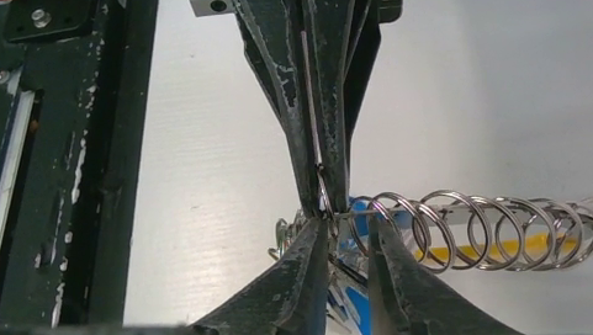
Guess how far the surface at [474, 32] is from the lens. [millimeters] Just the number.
343
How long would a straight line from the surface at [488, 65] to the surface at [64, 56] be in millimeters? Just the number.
311
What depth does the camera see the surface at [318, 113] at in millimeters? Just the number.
151
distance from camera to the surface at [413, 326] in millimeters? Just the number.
74
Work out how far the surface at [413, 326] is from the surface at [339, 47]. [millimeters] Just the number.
91
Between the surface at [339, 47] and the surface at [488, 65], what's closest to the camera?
surface at [339, 47]
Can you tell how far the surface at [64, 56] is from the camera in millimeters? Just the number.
420
